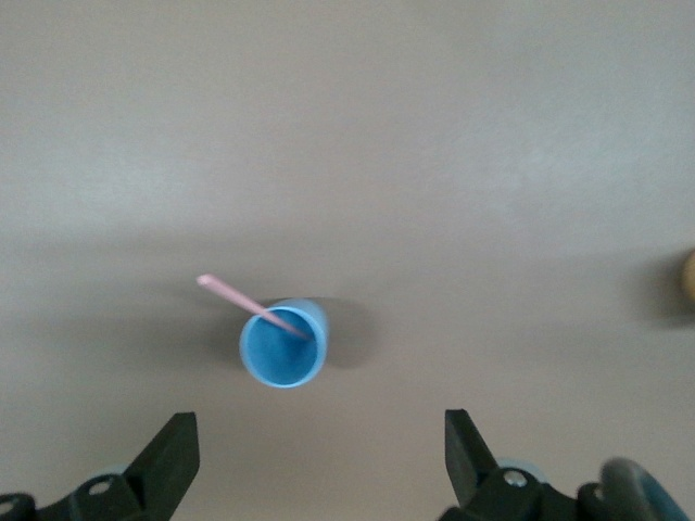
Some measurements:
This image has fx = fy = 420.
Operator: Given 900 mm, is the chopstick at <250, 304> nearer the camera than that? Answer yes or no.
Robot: Yes
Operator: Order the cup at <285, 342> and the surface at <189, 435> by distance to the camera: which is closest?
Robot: The surface at <189, 435>
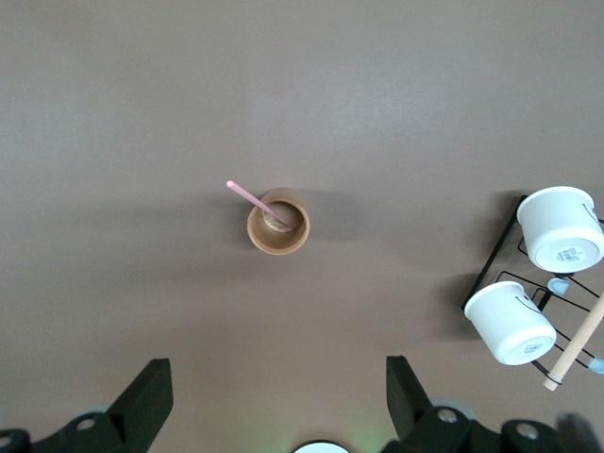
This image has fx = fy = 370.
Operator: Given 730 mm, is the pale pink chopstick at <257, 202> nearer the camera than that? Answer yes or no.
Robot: Yes
